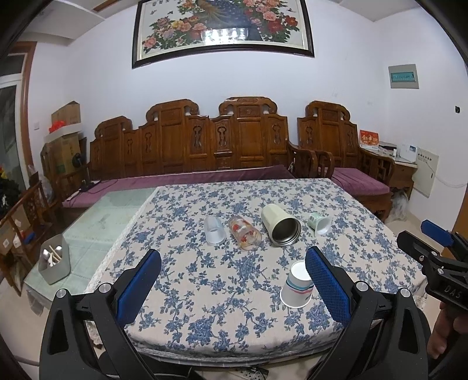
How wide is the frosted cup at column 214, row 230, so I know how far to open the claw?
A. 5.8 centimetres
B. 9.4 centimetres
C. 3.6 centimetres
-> A
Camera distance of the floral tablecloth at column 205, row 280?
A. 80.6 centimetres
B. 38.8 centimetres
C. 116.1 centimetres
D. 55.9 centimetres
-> B
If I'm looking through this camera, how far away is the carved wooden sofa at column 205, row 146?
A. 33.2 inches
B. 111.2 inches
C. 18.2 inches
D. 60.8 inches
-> D
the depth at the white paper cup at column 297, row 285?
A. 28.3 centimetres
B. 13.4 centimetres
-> A
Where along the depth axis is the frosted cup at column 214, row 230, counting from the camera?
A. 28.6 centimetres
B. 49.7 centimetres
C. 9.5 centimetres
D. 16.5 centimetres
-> B
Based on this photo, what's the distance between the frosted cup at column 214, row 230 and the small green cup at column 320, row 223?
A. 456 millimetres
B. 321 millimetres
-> B
